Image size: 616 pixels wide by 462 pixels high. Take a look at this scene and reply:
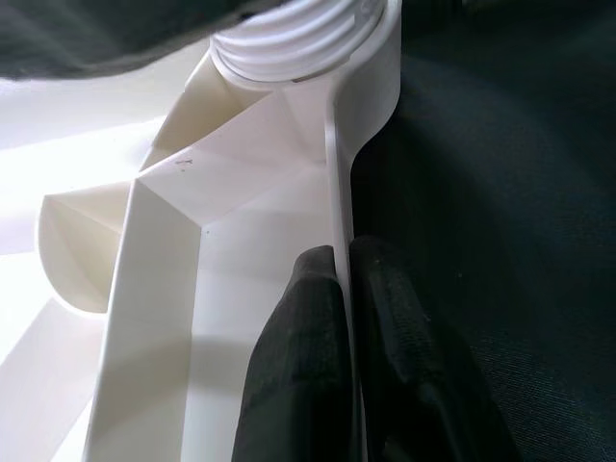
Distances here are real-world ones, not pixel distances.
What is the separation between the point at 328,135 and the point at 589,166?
0.074m

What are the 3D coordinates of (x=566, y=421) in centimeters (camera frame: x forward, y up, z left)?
(8.9, -4.3, -5.8)

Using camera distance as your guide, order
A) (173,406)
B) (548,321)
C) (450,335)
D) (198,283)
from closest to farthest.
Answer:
(450,335), (548,321), (173,406), (198,283)

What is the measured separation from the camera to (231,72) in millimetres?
125

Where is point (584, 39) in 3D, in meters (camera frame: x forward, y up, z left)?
(0.125, 0.062, -0.087)

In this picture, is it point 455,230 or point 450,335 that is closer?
point 450,335

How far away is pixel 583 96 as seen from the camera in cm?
11.7

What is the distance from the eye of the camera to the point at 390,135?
0.132 metres

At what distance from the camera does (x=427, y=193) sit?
0.121 m

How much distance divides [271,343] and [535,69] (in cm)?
12.2

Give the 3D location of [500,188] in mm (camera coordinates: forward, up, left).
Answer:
(115, 13, -55)

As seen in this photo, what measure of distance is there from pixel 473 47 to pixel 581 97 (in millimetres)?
40

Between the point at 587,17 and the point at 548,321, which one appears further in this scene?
the point at 587,17

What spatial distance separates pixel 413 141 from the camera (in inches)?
5.08

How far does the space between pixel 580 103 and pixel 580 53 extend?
2.0 centimetres

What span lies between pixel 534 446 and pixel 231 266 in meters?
0.105

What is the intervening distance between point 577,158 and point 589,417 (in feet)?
0.225

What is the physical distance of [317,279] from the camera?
0.071 metres

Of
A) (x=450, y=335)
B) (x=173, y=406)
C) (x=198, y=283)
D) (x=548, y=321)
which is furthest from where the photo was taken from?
(x=198, y=283)

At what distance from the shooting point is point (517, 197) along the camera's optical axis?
0.371 ft

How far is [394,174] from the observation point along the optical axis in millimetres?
126

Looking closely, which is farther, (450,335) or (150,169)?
(150,169)

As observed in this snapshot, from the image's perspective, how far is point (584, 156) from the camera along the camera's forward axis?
0.111 metres
